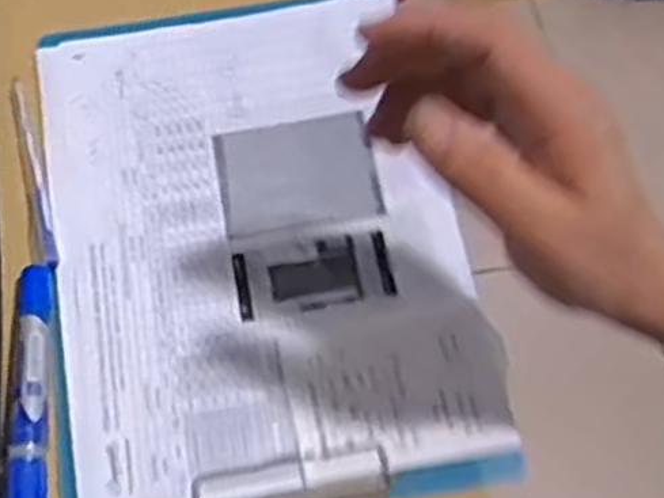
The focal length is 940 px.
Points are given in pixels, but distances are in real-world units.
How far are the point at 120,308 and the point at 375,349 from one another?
13.8 centimetres

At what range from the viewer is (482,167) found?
1.095 ft

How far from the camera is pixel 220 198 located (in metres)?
0.54

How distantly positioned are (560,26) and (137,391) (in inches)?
71.35

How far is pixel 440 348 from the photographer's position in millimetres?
493

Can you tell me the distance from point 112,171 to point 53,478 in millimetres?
178

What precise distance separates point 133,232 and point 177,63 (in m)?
0.12

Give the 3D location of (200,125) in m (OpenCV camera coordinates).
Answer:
(-0.078, -0.073, 0.559)

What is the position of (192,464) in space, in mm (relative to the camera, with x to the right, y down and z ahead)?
(-69, 106, 463)

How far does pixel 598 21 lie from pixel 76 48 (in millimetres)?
1712

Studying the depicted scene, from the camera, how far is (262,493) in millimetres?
455

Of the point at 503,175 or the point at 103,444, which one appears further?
the point at 103,444

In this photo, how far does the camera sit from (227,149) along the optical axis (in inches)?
21.55

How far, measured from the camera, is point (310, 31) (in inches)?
22.97

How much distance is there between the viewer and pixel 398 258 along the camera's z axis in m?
0.52

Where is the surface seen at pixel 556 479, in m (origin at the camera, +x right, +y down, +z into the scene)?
(0.475, 0.490, 2.011)

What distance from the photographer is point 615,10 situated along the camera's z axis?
6.759 ft

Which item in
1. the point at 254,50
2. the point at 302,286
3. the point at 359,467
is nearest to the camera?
the point at 359,467

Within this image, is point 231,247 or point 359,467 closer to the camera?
point 359,467

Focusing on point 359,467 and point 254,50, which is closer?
point 359,467

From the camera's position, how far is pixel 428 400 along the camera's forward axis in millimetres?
479

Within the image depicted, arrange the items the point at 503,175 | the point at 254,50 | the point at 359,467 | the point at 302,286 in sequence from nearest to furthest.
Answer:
the point at 503,175 < the point at 359,467 < the point at 302,286 < the point at 254,50

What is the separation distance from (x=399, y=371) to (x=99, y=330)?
159mm
